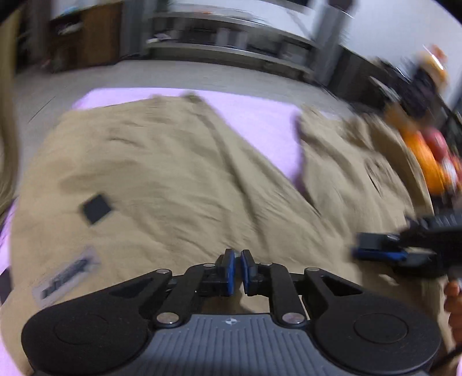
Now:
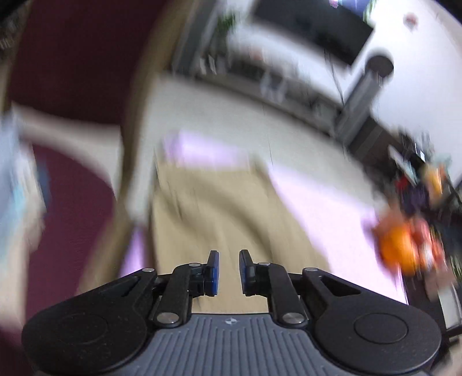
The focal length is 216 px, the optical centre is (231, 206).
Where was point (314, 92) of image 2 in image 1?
[277, 35]
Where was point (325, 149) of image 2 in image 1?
[303, 90]
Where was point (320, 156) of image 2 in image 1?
[299, 97]
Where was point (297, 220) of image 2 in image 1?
[256, 137]
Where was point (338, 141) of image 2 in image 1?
[315, 84]
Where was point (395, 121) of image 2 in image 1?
[371, 54]
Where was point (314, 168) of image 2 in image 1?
hidden
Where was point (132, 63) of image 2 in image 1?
out of view
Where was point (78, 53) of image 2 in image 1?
out of view
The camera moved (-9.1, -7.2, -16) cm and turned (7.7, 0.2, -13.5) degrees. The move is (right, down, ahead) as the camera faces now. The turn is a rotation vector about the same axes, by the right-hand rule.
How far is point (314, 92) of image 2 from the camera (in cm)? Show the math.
In image 1: (277, 35)
Lens distortion: too large to triangulate
Depth ~ 201.5 cm
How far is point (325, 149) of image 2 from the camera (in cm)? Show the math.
In image 1: (303, 90)
Lens distortion: too large to triangulate
Depth ~ 195.5 cm
